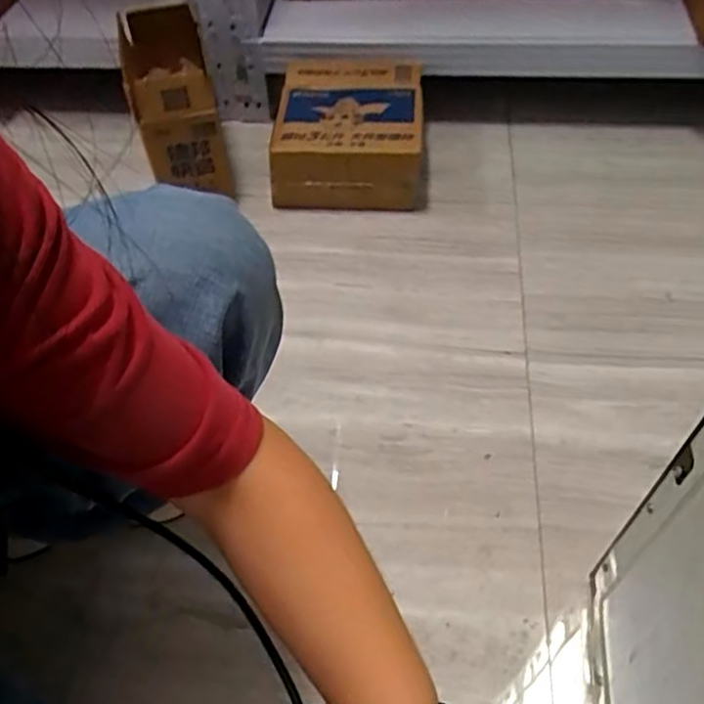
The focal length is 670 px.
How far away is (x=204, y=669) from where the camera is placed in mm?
587

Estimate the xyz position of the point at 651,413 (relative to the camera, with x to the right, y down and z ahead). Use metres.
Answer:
(0.317, 0.065, 0.707)

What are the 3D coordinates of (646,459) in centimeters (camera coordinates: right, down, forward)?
(29.9, 10.9, 67.9)

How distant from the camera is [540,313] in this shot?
810 millimetres

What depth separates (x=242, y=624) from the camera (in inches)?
23.91

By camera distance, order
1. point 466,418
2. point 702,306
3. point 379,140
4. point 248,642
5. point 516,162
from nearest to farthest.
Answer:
point 248,642 → point 466,418 → point 702,306 → point 379,140 → point 516,162

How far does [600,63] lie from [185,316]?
82.7 centimetres

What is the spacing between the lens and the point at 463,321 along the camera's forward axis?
0.808 meters

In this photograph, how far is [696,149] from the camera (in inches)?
38.44

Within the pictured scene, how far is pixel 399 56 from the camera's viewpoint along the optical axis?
1001 millimetres

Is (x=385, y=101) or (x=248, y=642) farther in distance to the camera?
(x=385, y=101)

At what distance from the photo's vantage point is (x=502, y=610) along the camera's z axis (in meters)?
0.598

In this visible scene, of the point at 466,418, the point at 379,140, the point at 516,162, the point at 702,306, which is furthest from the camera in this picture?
the point at 516,162

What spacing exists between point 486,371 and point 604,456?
157mm

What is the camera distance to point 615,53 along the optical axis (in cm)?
93.2

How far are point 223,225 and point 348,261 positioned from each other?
1.704 ft

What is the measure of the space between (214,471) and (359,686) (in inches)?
4.67

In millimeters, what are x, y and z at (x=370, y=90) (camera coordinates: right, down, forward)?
(26, -372, 952)

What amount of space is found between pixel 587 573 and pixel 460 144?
68.5cm

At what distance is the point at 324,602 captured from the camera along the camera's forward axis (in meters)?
0.313

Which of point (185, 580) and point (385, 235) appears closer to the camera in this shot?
point (185, 580)

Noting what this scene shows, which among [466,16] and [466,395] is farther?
[466,16]

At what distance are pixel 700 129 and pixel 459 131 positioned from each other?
1.163 ft
